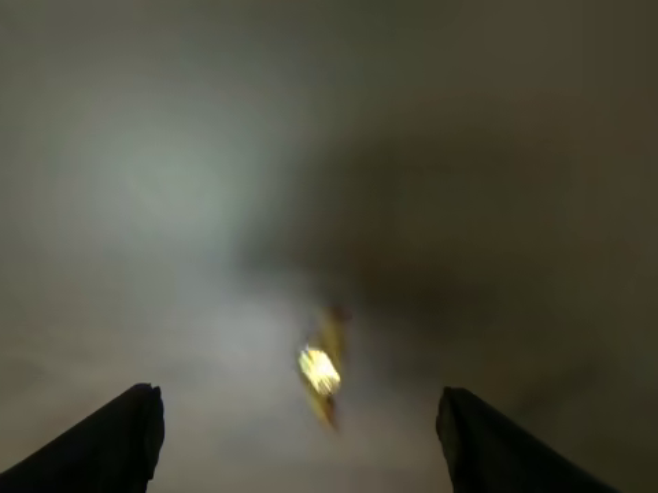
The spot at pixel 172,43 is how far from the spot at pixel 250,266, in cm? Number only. 10.4
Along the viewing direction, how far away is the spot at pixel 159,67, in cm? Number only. 19.2
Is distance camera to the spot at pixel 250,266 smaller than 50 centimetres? yes
